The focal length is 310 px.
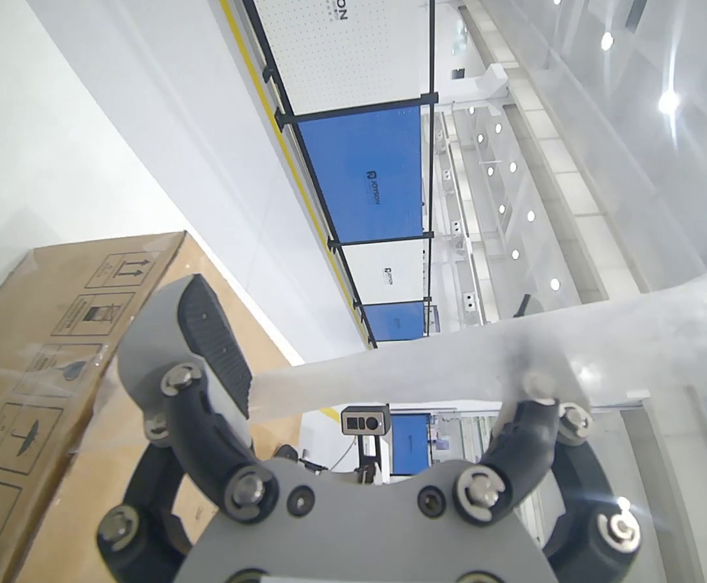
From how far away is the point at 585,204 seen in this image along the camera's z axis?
4676 millimetres

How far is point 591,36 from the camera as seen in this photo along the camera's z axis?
413.3cm

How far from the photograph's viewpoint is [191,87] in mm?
1389

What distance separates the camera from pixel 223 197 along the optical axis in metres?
1.62

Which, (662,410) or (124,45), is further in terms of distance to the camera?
(662,410)

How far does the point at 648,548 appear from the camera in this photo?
11.960ft

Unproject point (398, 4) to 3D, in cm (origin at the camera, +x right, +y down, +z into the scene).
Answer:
(24.8, -165.0, 165.6)

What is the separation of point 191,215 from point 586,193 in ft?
18.90

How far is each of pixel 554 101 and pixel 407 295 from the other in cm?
461.7

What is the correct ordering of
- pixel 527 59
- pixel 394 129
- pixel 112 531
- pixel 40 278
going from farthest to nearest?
pixel 527 59 → pixel 394 129 → pixel 40 278 → pixel 112 531

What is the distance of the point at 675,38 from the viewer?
2.91 metres

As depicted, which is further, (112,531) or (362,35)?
(362,35)

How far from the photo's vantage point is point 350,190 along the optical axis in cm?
287.4

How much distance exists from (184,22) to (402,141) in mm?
1593

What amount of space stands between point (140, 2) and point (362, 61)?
1275 mm

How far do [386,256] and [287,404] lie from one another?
3.62 metres

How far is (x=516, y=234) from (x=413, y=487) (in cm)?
720.7

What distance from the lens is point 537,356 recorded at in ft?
0.30

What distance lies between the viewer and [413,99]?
2127 mm

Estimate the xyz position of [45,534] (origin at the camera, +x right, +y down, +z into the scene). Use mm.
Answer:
(-141, 111, 135)

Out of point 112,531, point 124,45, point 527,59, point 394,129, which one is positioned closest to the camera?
point 112,531

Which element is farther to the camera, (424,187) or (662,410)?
(662,410)

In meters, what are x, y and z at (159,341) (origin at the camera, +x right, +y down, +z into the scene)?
(-0.054, 0.014, 0.088)
